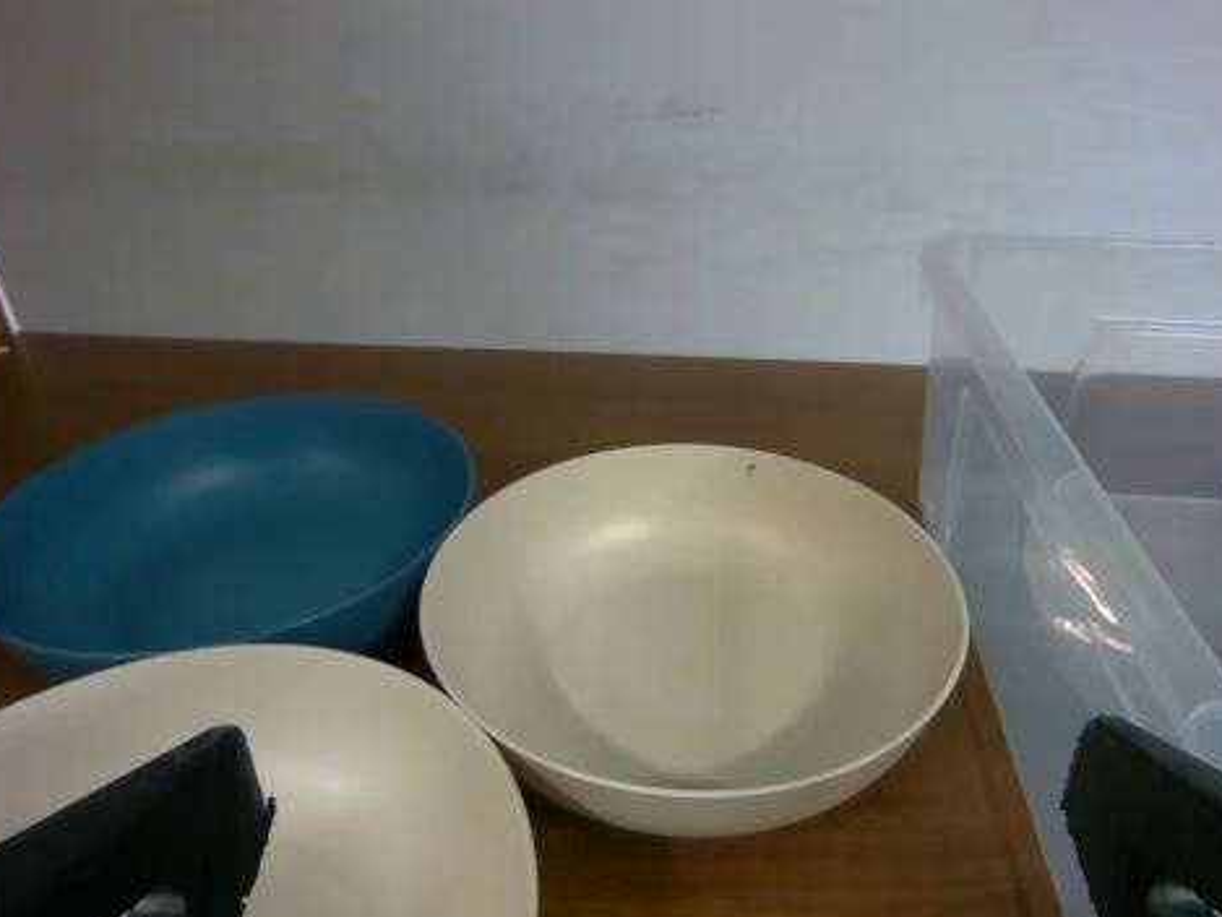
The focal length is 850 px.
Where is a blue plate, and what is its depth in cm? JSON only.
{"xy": [241, 524], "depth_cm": 42.6}
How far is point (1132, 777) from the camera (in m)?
0.08
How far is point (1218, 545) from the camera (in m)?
0.42
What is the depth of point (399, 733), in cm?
26.0
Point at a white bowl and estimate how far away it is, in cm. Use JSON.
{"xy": [691, 613], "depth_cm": 37.1}
